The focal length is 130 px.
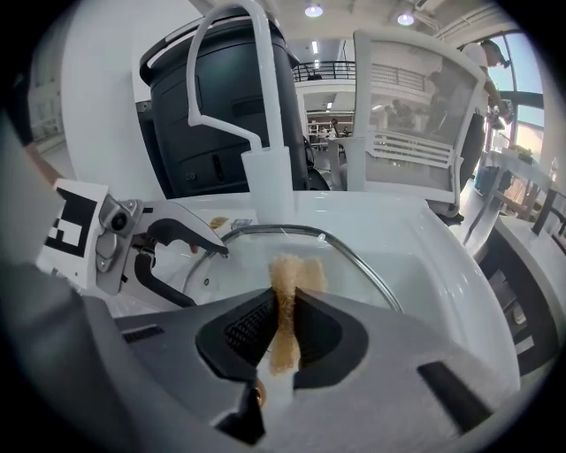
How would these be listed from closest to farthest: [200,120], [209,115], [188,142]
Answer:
[200,120]
[209,115]
[188,142]

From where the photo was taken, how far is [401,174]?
345 millimetres

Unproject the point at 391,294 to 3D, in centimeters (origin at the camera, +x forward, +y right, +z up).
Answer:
(9.9, 10.1, -7.2)

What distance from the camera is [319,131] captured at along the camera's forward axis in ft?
12.733

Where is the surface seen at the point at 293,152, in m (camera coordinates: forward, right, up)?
(0.404, 0.018, 0.219)

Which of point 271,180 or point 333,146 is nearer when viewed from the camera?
point 271,180

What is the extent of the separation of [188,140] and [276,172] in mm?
411

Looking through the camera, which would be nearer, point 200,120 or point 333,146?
point 200,120

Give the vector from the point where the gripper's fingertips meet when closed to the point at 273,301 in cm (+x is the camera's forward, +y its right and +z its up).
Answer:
(-1.2, -0.4, -1.1)

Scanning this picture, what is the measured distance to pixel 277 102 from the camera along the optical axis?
4.19 inches

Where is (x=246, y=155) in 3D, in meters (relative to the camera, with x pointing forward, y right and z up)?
(0.134, -0.045, 0.071)

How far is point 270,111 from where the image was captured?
0.110m

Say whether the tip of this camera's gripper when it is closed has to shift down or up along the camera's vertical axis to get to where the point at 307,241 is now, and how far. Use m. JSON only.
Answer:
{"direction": "up", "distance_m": 0.027}

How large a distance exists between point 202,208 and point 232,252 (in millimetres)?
148

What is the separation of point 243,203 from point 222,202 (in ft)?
0.173

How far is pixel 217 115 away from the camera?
0.296 m

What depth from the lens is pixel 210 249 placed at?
0.481 feet

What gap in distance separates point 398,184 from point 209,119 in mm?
493

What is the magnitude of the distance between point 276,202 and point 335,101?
611.9 cm

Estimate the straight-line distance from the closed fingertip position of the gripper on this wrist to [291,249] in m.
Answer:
0.067

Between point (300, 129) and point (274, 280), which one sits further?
point (300, 129)

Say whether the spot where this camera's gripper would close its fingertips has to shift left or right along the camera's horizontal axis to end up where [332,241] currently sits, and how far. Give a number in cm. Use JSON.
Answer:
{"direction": "right", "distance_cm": 5.8}

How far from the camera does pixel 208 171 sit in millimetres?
387

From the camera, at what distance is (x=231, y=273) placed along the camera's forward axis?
21.9 centimetres

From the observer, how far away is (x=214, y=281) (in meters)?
0.209

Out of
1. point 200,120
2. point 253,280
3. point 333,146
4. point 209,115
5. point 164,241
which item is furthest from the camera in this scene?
point 333,146
